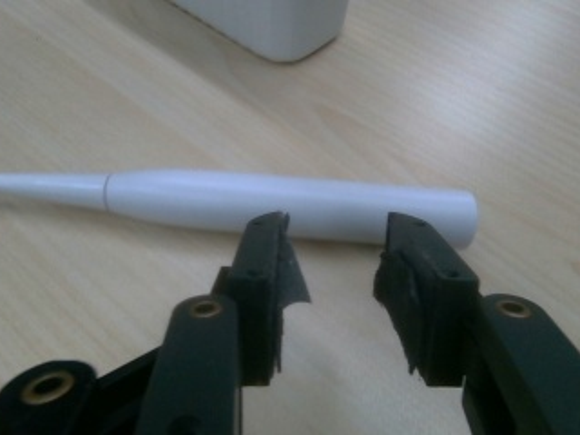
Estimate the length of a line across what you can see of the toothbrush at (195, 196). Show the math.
Actual size ≈ 2.3 cm
Endpoints: (193, 227), (197, 171)
Size in the image = sqrt((197 - 193)^2 + (227 - 171)^2) = 56 px
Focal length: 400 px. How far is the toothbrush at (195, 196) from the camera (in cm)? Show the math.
Distance from the camera = focal length * actual size / size in the image = 400 * 2.3 / 56 = 16.4 cm
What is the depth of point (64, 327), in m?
0.143
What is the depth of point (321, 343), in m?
0.150
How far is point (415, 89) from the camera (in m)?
0.235
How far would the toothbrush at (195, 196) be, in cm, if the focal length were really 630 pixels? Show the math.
Distance from the camera = focal length * actual size / size in the image = 630 * 2.3 / 56 = 25.9 cm
